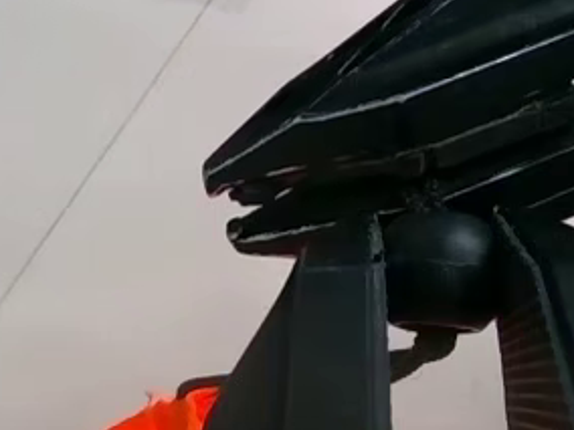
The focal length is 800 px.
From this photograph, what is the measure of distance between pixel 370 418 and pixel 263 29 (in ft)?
1.494

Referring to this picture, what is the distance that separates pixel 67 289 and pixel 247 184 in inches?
9.77

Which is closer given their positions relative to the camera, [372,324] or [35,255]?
[372,324]

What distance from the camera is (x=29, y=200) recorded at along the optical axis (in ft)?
1.217

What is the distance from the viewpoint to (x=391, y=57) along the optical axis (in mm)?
94

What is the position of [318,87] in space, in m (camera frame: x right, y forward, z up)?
(0.004, 0.095, 0.015)

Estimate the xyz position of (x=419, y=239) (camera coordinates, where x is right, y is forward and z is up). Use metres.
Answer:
(0.015, 0.090, -0.003)

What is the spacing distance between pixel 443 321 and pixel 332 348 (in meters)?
0.024

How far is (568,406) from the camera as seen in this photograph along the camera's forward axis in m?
0.063

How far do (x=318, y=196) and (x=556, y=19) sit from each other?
0.037 meters

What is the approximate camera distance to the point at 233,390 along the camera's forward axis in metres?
0.072

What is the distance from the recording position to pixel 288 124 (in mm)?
95

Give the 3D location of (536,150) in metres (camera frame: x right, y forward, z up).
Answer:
(0.033, 0.103, 0.009)

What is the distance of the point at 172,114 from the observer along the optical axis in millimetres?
425

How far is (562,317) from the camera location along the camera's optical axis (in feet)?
0.235

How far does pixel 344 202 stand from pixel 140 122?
1.088 feet

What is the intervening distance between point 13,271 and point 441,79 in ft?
0.916

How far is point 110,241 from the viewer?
13.85 inches

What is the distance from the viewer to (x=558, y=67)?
9.5 cm
